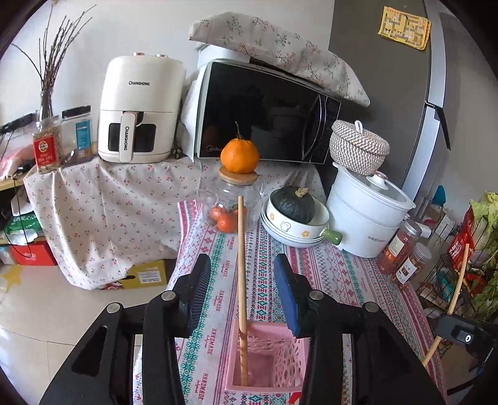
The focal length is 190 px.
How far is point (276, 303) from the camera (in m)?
0.297
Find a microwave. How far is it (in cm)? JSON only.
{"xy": [286, 114], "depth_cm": 49.3}
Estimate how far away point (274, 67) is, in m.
0.398
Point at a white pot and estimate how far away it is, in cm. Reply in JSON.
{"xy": [374, 197], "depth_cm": 34.3}
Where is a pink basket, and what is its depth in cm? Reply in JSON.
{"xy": [277, 356], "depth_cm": 20.0}
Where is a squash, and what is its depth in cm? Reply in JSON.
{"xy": [293, 201], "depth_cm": 40.3}
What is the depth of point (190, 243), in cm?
38.4
